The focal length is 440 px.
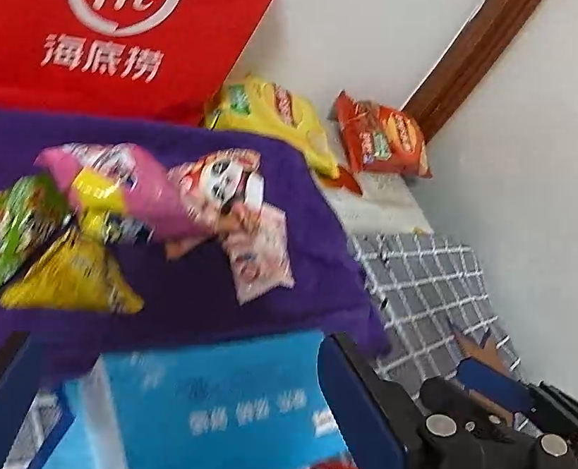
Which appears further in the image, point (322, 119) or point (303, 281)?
point (322, 119)

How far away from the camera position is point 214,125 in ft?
1.38

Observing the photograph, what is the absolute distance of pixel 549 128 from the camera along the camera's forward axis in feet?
1.95

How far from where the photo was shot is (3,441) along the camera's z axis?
6.8cm

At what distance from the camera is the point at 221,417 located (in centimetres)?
21.5

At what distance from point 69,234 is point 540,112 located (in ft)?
2.26

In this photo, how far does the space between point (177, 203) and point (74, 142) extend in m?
0.12

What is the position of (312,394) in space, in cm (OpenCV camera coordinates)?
(1.8, 9.9, 25.9)

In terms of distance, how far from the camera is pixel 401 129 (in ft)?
2.18

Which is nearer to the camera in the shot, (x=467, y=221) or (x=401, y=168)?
(x=401, y=168)

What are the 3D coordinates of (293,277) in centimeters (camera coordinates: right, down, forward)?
(0.4, 3.8, 39.0)

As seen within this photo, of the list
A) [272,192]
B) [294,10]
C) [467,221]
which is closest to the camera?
[272,192]

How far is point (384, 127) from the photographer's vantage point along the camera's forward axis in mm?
639

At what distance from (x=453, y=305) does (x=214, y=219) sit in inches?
14.27

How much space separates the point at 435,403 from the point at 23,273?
251mm

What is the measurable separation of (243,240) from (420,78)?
53.7 centimetres

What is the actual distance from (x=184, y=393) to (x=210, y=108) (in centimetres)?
30.3

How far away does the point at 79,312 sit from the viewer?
9.83 inches

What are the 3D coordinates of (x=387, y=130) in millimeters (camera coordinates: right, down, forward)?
(156, -154, 642)

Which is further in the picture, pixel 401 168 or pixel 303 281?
pixel 401 168

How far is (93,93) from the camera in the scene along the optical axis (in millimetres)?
316

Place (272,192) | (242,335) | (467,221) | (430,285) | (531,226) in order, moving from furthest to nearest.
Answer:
(467,221), (531,226), (430,285), (272,192), (242,335)

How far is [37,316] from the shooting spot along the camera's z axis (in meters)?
0.23
